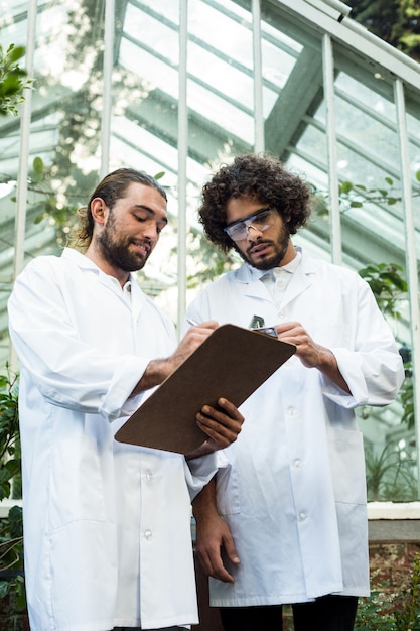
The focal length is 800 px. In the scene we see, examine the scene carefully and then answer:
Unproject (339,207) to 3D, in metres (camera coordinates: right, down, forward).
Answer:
(0.72, -0.60, 4.43)

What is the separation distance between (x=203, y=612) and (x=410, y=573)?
121cm

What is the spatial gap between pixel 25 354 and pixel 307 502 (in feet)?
3.08

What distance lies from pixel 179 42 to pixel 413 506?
2791 millimetres

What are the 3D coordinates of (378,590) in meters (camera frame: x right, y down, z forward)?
(0.78, 1.27, 3.70)

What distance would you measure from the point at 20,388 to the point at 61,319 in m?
0.28

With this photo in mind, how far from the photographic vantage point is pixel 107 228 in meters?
2.63

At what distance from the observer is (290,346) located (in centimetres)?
204

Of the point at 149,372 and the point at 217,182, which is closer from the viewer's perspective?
the point at 149,372

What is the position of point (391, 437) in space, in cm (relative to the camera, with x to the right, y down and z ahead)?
(94, 63, 413)

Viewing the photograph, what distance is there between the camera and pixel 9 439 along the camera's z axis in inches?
123

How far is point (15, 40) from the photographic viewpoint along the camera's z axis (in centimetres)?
436

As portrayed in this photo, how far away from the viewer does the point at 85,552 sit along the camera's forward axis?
1945 mm

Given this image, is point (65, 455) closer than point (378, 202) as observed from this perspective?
Yes

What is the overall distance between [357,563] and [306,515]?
22cm

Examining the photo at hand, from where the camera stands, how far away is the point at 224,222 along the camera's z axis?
294cm

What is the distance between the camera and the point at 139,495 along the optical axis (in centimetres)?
213

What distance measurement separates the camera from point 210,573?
241 cm

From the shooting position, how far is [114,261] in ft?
8.50

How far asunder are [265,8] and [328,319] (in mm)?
2652

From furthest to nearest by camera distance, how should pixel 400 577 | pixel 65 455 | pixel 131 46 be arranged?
pixel 131 46
pixel 400 577
pixel 65 455

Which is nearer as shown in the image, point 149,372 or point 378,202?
point 149,372

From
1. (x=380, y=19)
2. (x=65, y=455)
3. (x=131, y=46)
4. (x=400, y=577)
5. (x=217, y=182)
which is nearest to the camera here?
(x=65, y=455)
